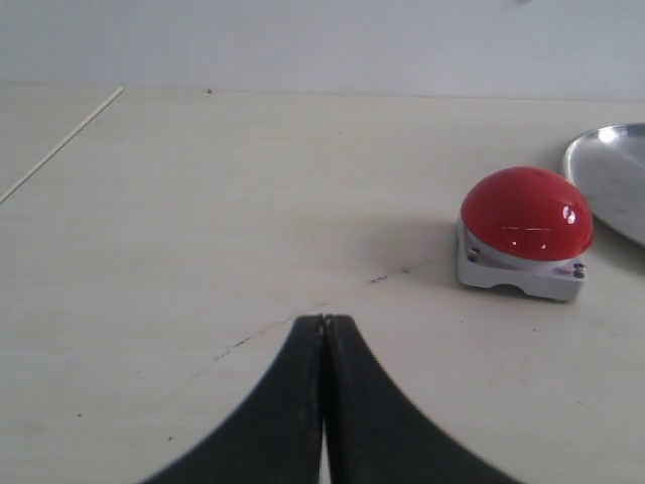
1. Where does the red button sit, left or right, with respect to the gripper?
right
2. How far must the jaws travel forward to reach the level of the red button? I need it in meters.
0.220
